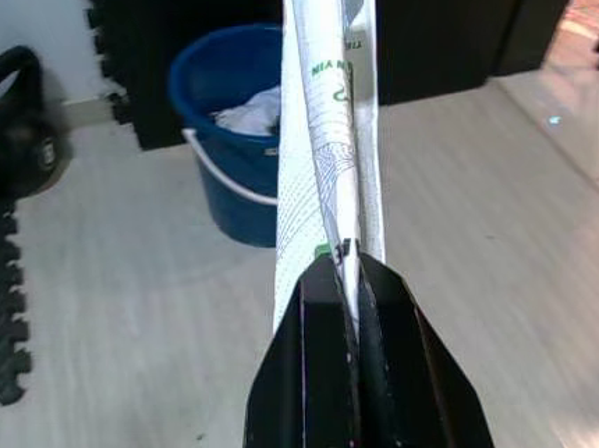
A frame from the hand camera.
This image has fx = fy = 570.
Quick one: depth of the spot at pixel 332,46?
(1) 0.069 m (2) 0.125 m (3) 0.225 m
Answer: (2) 0.125 m
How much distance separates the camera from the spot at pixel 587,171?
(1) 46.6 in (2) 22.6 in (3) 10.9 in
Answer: (1) 46.6 in
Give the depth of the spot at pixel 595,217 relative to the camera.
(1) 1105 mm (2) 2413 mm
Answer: (1) 1105 mm
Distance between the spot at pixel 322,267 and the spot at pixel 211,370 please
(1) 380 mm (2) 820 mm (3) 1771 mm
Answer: (2) 820 mm
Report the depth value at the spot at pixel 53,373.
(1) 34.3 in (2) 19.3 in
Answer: (1) 34.3 in
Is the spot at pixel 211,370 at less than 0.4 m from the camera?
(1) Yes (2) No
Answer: (2) No
